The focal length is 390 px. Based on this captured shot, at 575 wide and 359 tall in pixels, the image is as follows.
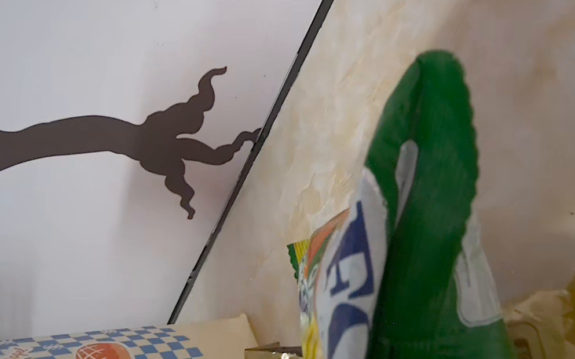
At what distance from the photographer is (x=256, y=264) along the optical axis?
1.460 feet

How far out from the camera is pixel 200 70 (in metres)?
0.411

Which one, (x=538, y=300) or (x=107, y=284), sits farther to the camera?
(x=107, y=284)

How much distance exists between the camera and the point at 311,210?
341mm

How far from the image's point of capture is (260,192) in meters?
0.436

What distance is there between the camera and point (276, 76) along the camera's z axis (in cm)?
42.7

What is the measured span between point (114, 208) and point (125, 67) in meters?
0.215

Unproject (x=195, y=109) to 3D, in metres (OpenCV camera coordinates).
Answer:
(-0.095, -0.071, 0.447)

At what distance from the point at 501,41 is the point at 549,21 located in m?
0.023

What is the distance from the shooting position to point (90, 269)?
643mm

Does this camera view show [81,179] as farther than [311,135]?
Yes

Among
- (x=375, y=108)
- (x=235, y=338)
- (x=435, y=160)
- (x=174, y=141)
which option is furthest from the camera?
(x=174, y=141)

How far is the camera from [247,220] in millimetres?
468

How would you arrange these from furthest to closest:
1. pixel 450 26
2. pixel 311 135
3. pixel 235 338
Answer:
pixel 235 338, pixel 311 135, pixel 450 26

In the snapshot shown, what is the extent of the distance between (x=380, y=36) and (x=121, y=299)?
0.661 meters

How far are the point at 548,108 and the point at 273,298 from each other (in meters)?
0.314

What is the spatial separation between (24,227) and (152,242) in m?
0.154

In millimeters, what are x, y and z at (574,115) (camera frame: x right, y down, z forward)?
(123, -26, 149)

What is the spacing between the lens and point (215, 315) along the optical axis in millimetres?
570

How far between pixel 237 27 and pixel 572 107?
0.303m

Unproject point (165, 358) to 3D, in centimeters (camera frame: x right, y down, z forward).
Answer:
(-9.3, 13.4, 33.0)

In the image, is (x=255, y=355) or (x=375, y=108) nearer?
(x=375, y=108)

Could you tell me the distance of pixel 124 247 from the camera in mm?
622
